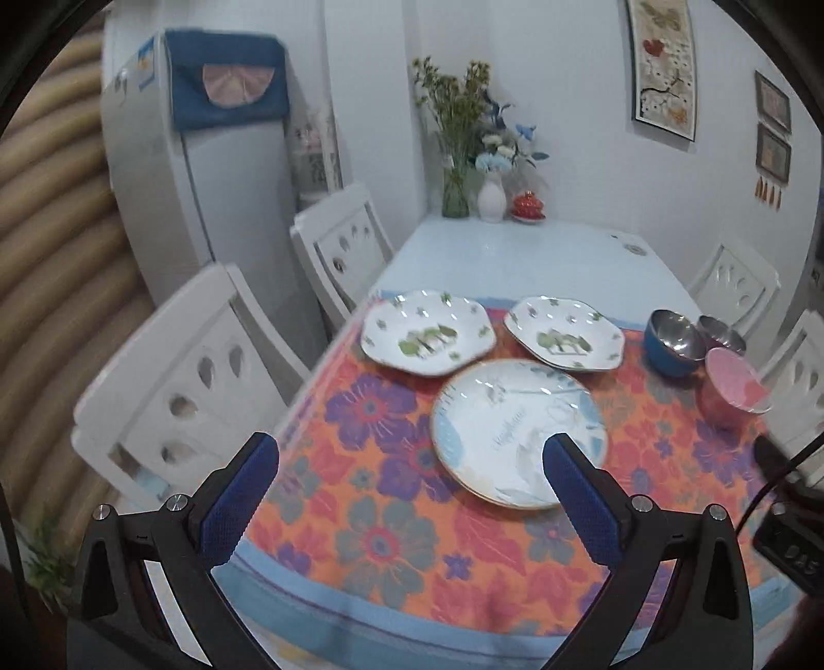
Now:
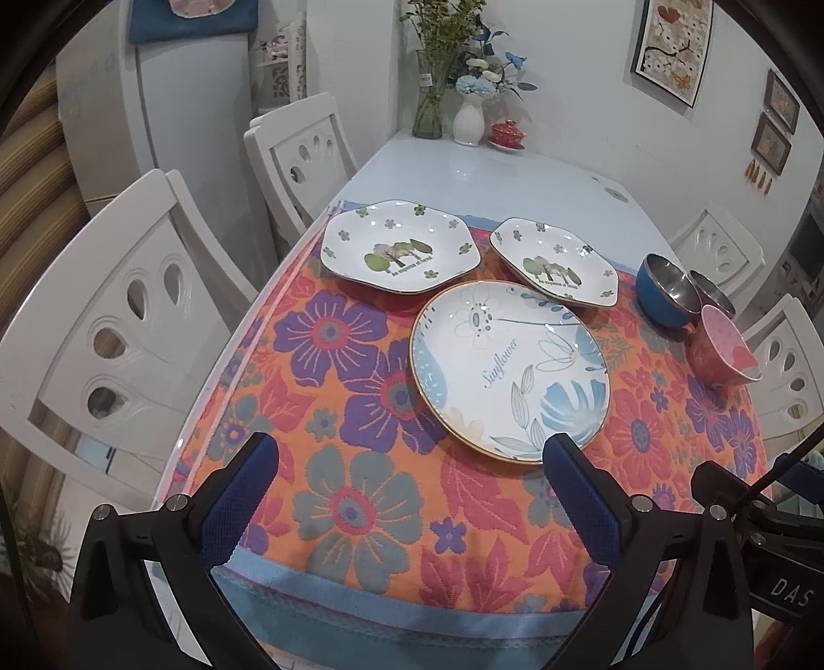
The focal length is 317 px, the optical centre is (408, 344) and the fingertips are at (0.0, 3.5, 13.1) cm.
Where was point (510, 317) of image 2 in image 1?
[521, 388]
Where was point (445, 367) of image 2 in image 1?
[462, 434]
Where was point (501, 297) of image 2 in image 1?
[513, 372]
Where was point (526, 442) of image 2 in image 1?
[528, 492]
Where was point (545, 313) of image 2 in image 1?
[552, 383]
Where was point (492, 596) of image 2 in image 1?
[491, 617]
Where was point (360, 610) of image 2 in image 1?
[380, 622]
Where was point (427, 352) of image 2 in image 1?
[448, 422]
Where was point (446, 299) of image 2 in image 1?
[466, 378]
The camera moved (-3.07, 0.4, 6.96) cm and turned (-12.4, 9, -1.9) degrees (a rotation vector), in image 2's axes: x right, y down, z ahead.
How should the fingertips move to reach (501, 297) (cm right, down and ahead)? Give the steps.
Same point in image 1: (513, 372)
Lens distortion: small
With the camera's turn undone = (513, 372) rotated by (12.4, -9, 1.9) degrees = (460, 306)
Disparity in x = 460 - 501 = -41 px
Pixels from centre = 460 - 408 = 52 px
Depth = (focal length * move right - pixels from centre * move ahead) / disparity = (317 * (-3.07) - 52 * 6.96) / (-41) = (-973.19 - 361.92) / (-41) = -1335.11 / (-41) = 32.6 cm
Right of the camera ≈ 9.9 cm
Down from the camera ≈ -5.0 cm
Offset = (right, down, depth) - fingertips = (9.9, -5.0, 32.6) - (0.0, 3.5, 13.1) = (9.9, -8.5, 19.5) cm
Is that point where the fingertips would close? no
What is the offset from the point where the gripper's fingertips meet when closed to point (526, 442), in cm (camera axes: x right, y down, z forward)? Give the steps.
Same point in image 1: (528, 492)
Lens distortion: too large to triangulate
Depth by eye ≈ 24.3 cm
Right of the camera ≈ 9.8 cm
Down from the camera ≈ 8.2 cm
Offset = (right, down, depth) - fingertips = (9.8, 8.2, 24.3) - (0.0, 3.5, 13.1) = (9.8, 4.7, 11.2) cm
Is that point where the fingertips would close? no
